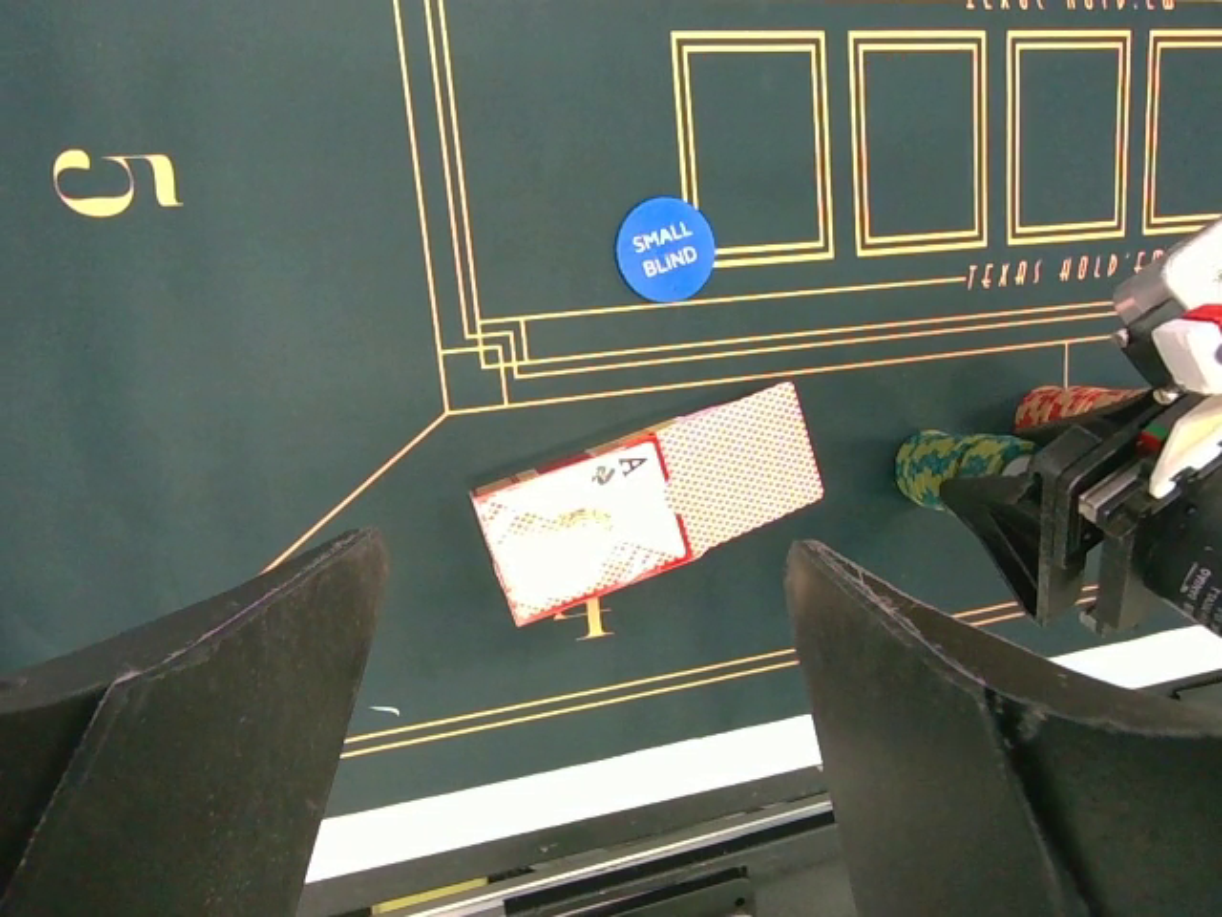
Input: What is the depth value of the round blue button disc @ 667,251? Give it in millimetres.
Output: 356
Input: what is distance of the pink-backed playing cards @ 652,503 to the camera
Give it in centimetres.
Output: 35.4
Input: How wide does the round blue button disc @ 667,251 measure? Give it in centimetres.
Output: 5.0
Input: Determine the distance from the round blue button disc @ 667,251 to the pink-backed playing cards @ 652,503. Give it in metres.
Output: 0.120
